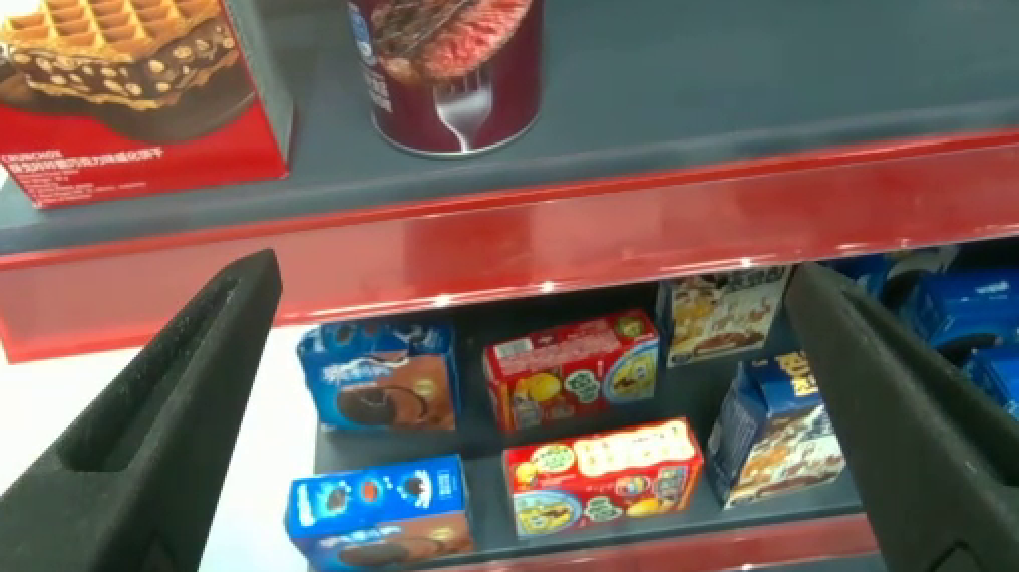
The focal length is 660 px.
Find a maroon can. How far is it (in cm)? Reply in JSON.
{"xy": [444, 1], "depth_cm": 18.9}
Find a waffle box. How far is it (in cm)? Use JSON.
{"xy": [73, 41], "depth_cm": 18.1}
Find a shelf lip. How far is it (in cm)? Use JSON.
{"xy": [827, 538], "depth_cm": 51.2}
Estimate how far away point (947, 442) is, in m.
0.084
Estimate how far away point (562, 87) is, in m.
0.254
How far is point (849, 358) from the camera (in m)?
0.105
